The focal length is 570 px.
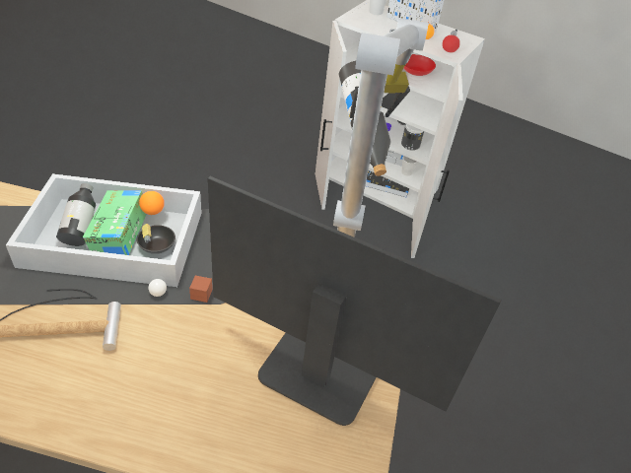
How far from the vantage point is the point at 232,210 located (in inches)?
39.99

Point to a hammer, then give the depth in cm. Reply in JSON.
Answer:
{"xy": [72, 327], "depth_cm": 120.8}

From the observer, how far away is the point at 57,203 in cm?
148.9

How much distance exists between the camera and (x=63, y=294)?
1294mm

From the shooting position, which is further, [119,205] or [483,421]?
[483,421]

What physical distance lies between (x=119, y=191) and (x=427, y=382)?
891mm

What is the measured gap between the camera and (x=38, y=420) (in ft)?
3.55

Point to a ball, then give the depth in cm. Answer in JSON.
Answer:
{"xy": [157, 287], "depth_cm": 128.8}

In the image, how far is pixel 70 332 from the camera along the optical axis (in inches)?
47.66

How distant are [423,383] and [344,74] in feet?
2.73

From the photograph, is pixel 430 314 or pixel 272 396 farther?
pixel 272 396

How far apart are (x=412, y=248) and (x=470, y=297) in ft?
5.35

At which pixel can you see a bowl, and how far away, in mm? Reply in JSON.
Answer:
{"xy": [157, 239], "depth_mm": 1431}

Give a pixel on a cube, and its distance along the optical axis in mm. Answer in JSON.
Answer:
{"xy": [200, 289], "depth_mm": 1290}

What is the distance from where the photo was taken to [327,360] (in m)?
1.11

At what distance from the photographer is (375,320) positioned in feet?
3.32

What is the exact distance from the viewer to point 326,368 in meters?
1.13

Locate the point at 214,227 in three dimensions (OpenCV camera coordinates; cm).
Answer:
(-18.8, -1.7, 107.0)

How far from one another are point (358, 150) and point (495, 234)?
1753 millimetres

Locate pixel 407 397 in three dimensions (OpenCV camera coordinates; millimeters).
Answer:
(322, 563, 2003)

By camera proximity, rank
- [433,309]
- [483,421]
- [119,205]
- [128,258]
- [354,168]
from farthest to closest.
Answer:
1. [483,421]
2. [119,205]
3. [128,258]
4. [354,168]
5. [433,309]
